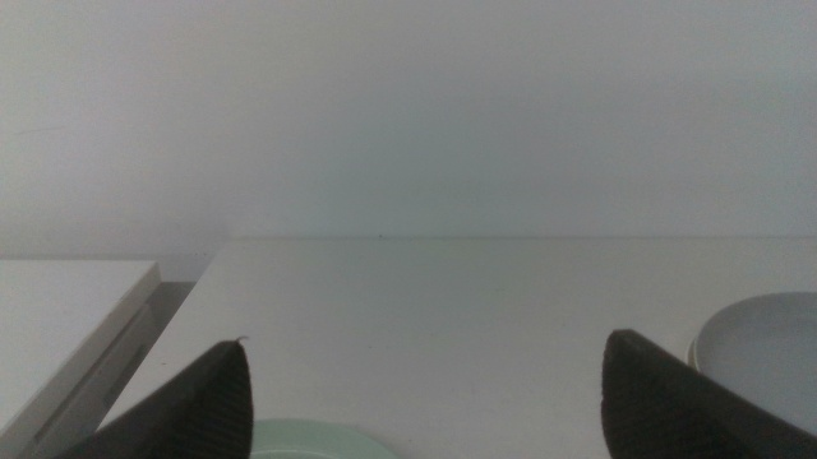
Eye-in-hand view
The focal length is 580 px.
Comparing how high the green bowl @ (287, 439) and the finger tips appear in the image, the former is lower.
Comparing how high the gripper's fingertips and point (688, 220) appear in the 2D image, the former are lower.
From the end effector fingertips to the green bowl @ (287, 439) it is 282 mm.
